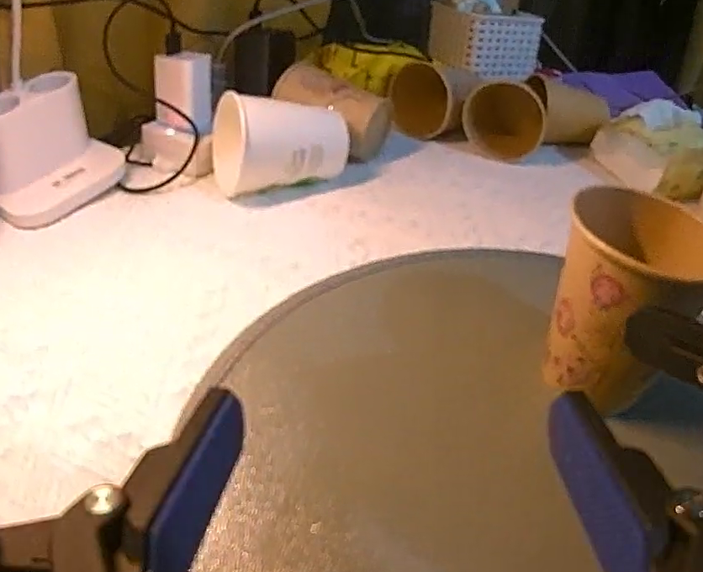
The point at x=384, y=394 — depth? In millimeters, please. 215
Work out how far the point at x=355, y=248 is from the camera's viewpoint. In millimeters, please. 311
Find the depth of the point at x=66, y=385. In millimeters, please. 202
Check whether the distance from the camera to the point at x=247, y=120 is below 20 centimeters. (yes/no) no
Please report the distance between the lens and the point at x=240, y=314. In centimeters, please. 25.4
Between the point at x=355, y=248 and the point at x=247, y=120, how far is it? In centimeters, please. 10.6
